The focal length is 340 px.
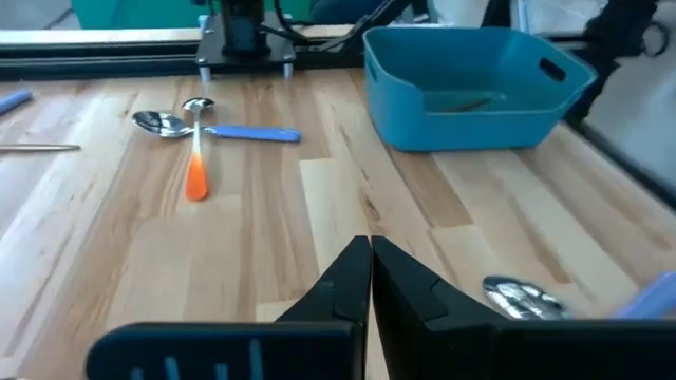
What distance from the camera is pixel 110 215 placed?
0.268 metres

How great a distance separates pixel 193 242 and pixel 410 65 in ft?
1.041

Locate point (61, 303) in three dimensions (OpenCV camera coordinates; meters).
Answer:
(-0.175, 0.070, 0.213)

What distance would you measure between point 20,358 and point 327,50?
1.435ft

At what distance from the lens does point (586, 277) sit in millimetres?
246

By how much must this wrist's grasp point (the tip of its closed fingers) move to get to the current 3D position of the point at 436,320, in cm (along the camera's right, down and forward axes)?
(0.6, 0.2, -5.2)

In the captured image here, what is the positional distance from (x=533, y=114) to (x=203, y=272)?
0.315 meters

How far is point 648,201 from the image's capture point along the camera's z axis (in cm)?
31.1

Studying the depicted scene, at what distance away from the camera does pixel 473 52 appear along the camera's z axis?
41.8 centimetres

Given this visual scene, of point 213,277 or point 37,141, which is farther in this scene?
point 37,141

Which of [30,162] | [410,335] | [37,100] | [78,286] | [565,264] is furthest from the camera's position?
[37,100]

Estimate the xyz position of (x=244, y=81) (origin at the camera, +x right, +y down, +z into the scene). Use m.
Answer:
(-0.124, -0.144, 0.443)

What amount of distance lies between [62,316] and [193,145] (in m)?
0.173

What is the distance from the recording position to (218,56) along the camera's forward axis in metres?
0.441

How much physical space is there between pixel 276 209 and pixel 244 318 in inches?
3.73

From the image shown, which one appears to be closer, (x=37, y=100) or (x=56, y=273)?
(x=56, y=273)

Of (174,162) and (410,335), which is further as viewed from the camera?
(174,162)

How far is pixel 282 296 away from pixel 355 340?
7.88 inches

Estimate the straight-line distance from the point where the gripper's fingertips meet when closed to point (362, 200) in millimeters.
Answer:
186

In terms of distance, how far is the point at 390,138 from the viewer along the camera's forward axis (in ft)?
1.118

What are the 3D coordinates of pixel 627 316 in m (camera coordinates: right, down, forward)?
(0.182, 0.078, 0.214)

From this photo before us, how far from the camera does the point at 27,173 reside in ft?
0.977

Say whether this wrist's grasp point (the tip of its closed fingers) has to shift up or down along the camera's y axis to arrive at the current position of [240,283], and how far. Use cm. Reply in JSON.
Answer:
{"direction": "down", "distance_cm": 4.2}

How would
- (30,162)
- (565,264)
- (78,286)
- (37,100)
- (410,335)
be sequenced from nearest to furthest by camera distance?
(410,335) → (78,286) → (565,264) → (30,162) → (37,100)

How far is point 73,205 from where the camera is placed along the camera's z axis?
0.897ft

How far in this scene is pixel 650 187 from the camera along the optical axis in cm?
32.3

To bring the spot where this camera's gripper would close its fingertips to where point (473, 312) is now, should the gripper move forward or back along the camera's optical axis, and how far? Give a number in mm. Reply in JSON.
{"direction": "back", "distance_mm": 50}
